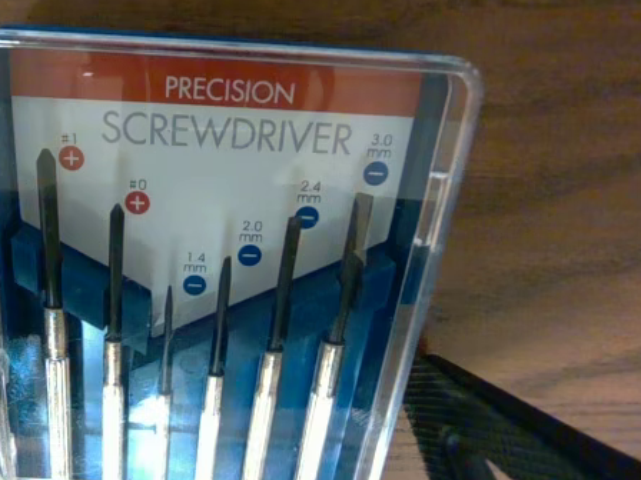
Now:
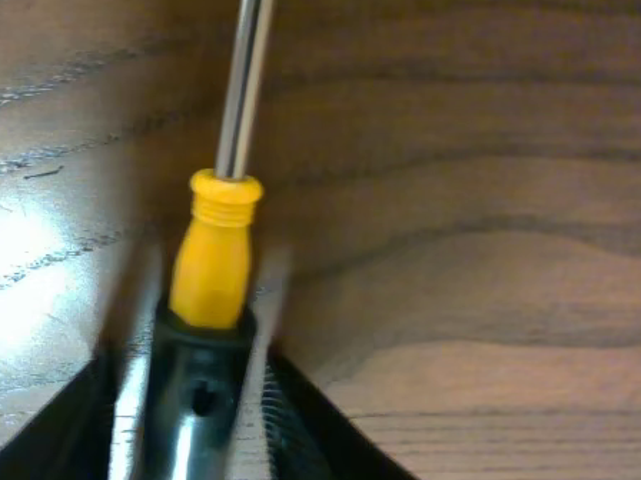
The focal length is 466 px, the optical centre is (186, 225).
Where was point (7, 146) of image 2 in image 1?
out of view
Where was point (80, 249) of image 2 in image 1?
out of view
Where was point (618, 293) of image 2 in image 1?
out of view
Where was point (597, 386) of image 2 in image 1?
out of view
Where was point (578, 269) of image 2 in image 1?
out of view
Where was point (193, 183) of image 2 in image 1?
out of view
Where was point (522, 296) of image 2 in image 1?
out of view
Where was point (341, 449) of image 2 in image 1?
on the gripper
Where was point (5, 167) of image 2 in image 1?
out of view
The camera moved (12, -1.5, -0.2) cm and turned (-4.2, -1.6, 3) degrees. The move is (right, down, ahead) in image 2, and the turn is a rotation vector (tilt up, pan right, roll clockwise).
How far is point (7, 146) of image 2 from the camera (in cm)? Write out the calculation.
Same point in image 1: out of view, so can't triangulate
Depth ≈ 7.6 cm
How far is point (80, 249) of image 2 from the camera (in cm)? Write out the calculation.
Same point in image 1: out of view, so can't triangulate
Depth ≈ 8.3 cm
